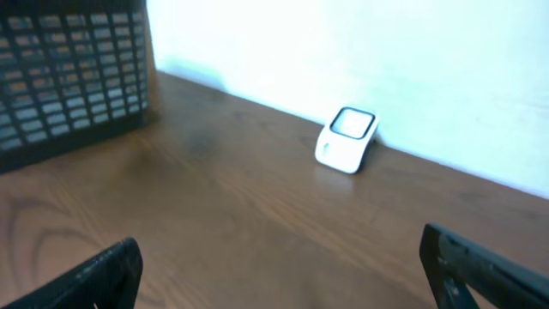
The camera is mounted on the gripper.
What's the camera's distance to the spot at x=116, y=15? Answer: 48.0 centimeters
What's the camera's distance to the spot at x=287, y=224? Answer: 40.7 centimeters
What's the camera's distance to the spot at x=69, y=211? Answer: 40.4 centimeters
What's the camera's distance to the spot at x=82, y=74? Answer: 48.7 centimeters
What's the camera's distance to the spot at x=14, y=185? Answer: 44.7 centimeters
